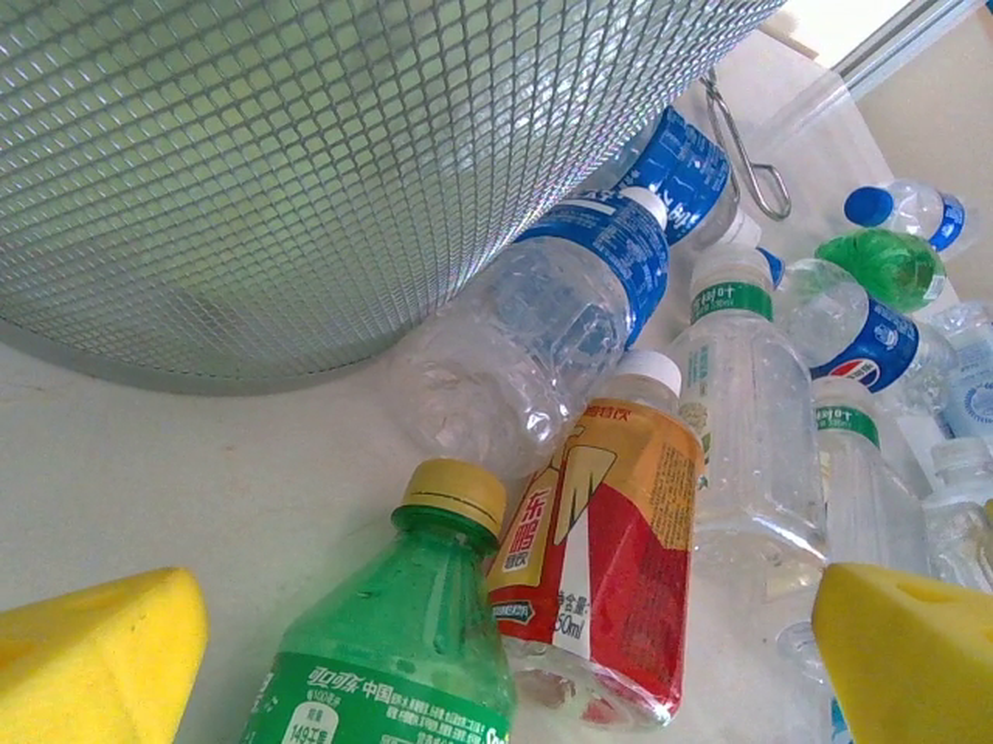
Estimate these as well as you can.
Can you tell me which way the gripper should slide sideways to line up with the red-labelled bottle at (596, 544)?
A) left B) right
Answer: B) right
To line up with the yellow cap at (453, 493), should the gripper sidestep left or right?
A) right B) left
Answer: B) left
